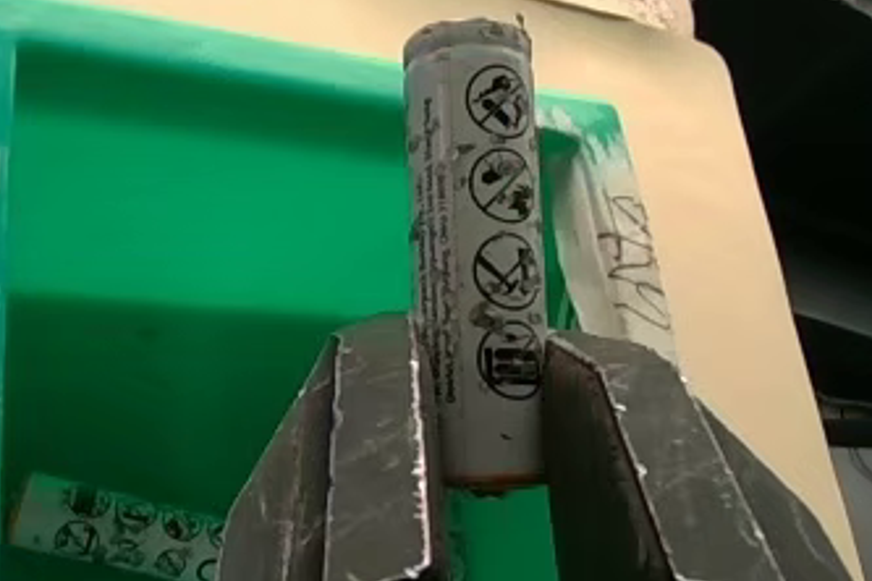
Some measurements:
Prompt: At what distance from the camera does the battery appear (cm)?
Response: Approximately 11 centimeters

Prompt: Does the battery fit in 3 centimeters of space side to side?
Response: Yep

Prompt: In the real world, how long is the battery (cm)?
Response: Approximately 5 centimeters

